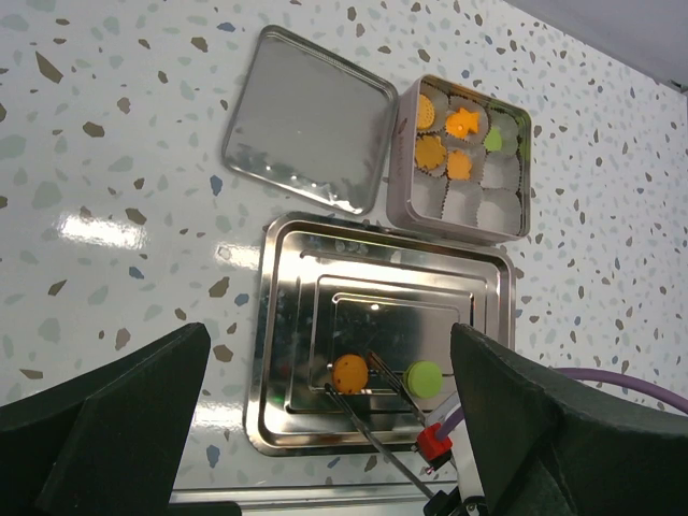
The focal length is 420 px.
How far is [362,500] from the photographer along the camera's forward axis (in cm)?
46.3

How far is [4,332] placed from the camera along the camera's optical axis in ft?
1.167

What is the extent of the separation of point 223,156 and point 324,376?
26.2 cm

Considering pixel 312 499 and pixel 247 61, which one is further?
pixel 247 61

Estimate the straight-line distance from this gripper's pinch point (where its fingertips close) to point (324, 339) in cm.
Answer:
32.6

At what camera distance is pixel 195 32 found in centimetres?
45.1

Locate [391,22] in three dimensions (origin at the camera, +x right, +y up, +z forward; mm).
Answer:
(55, 322, 558)

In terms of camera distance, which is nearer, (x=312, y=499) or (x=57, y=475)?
(x=57, y=475)

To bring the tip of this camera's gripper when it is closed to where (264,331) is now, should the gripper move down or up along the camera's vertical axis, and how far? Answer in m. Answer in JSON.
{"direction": "down", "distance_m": 0.049}

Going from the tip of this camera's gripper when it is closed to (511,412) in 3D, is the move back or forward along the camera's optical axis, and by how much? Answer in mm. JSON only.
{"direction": "back", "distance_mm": 54}

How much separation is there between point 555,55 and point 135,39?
0.625 metres

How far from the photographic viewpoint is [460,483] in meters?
0.306

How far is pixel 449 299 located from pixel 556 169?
0.296 m

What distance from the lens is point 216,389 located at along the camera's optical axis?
16.44 inches

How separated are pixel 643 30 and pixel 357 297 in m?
0.696

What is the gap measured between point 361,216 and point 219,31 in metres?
0.261

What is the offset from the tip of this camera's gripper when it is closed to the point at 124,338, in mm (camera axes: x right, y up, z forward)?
(-205, -48, 242)

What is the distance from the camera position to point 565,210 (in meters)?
0.650

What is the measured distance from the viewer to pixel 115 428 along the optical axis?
88 millimetres

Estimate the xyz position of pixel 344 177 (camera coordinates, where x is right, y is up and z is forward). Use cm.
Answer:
(-0.8, 10.0, 50.2)

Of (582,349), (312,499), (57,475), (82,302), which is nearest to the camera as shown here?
(57,475)

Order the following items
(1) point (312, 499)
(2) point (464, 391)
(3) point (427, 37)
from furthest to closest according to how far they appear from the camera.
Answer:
(3) point (427, 37) → (1) point (312, 499) → (2) point (464, 391)

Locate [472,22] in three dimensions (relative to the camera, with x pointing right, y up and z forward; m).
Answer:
(0.181, 0.356, 0.617)

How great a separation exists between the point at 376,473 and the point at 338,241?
0.269 m

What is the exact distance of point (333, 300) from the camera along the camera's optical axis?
18.79 inches

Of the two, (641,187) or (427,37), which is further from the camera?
(641,187)

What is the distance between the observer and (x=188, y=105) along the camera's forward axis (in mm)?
439
